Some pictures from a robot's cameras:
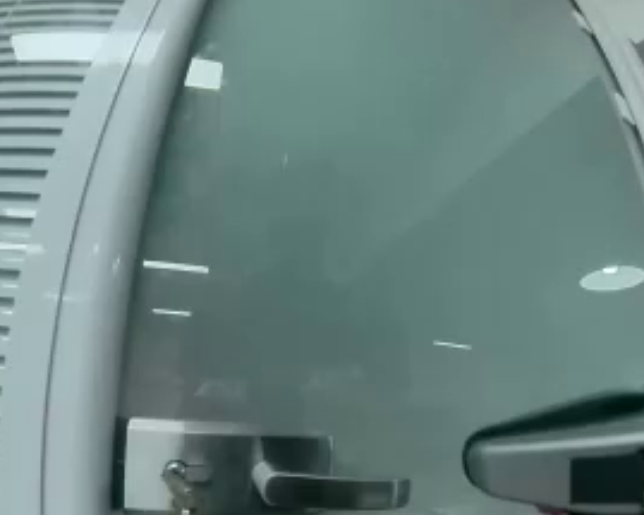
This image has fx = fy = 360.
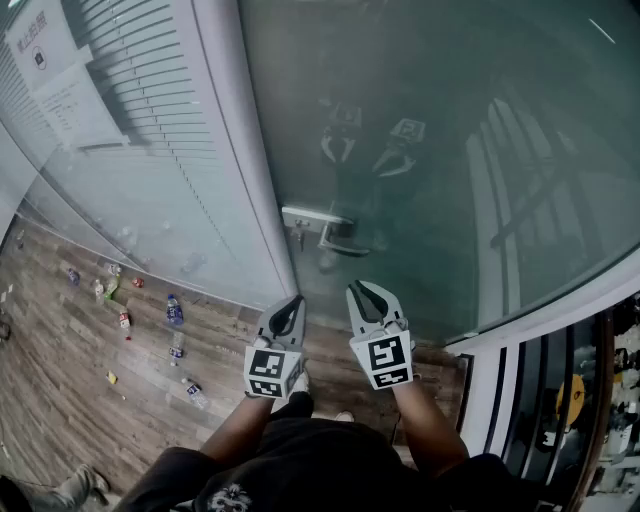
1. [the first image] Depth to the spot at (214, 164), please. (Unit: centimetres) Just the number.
34.6
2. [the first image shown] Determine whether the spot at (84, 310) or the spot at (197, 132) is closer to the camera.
spot at (84, 310)
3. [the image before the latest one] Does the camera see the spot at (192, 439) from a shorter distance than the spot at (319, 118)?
yes
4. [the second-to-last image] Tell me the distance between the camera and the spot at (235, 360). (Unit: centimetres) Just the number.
29.1
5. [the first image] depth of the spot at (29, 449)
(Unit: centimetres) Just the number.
16.2
